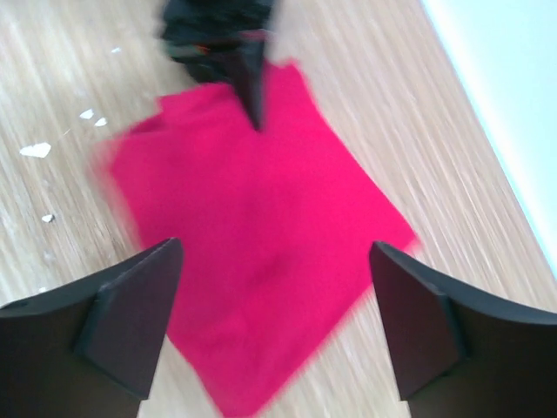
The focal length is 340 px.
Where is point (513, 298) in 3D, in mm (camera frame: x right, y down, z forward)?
(268, 103, 388)

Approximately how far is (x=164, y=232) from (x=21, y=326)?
18.8cm

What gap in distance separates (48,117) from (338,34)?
0.953 feet

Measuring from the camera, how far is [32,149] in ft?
0.735

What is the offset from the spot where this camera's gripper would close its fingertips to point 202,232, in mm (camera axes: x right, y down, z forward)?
(-54, -1, 102)

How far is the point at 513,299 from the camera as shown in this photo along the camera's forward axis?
0.388 metres

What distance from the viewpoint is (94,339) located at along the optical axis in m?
0.082

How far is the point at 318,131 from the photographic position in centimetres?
32.1

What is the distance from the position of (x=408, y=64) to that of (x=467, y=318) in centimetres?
40.4

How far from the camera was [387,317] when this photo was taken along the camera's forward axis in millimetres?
128

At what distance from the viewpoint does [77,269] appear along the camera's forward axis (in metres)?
0.220

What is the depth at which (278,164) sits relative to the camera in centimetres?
29.0

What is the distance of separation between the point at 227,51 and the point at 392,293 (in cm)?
17.6

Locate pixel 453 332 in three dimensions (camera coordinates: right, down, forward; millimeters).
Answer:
(41, 29, 79)

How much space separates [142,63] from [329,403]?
12.17 inches

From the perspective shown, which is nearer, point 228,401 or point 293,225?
point 228,401

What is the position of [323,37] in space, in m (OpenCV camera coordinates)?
(0.046, -0.180, 0.358)

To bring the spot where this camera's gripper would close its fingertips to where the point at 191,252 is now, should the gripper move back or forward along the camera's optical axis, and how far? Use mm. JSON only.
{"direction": "forward", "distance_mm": 96}

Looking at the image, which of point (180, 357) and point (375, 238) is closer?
point (180, 357)

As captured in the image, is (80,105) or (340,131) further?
(340,131)

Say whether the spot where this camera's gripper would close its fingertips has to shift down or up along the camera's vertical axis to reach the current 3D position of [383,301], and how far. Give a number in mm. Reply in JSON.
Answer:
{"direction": "down", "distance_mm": 19}

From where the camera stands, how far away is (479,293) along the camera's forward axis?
0.089m

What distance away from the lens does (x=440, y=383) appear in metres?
0.086

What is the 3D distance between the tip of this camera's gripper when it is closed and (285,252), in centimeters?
12.6

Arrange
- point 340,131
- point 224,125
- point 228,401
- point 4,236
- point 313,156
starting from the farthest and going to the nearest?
point 340,131 > point 313,156 > point 224,125 > point 228,401 > point 4,236

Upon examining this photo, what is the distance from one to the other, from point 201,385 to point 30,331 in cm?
19.9

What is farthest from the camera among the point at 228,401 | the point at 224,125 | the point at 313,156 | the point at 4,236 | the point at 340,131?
the point at 340,131
